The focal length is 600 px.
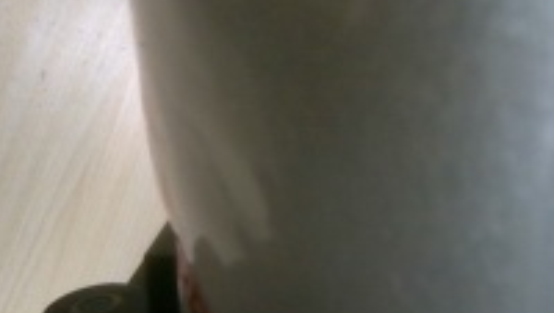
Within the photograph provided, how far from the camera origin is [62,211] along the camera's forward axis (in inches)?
11.30

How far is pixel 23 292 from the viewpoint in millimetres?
280

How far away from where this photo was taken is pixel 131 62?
11.66 inches

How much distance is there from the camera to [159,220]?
38.3 cm

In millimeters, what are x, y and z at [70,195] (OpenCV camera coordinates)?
(-93, 18, 289)

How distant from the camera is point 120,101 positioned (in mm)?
300

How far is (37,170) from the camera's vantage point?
10.24 inches

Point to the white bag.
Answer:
(461, 167)

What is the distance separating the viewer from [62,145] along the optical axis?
10.61 inches

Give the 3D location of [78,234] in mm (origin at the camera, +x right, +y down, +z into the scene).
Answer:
(-95, 38, 306)

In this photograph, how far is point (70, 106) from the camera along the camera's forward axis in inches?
10.45
